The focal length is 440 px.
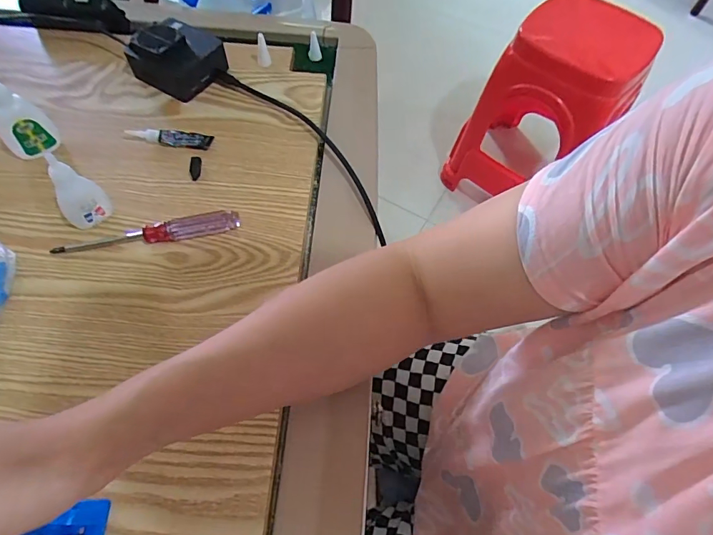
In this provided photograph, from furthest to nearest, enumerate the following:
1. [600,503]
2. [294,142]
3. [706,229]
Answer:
[294,142]
[600,503]
[706,229]

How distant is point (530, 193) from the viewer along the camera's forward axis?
25.7 centimetres

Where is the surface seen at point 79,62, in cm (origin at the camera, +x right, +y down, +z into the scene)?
(-30.7, -22.7, 49.2)

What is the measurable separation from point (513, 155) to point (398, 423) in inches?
50.66

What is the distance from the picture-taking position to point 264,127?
45.6 cm

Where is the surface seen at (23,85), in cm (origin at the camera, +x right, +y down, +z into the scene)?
(-35.1, -19.2, 46.8)

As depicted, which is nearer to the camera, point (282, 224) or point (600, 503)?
point (600, 503)

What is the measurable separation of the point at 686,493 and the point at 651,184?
14.1 cm

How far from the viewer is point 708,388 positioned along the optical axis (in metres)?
0.197

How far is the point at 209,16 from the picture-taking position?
55.9cm

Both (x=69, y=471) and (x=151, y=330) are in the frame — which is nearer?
(x=69, y=471)

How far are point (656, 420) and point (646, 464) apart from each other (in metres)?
0.024

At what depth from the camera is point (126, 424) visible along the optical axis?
0.215 meters

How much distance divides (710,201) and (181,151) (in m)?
0.412

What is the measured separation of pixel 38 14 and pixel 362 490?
664 millimetres

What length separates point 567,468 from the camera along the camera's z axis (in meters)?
0.275

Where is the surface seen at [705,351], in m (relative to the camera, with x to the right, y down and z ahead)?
(0.157, 0.038, 0.200)

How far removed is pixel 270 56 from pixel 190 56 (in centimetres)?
9.2

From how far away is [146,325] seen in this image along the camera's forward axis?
34.8 cm

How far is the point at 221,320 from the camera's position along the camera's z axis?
35.2 centimetres

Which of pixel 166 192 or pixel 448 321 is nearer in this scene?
pixel 448 321

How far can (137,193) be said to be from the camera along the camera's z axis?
41.1cm

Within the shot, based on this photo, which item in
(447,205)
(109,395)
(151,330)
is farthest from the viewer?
(447,205)
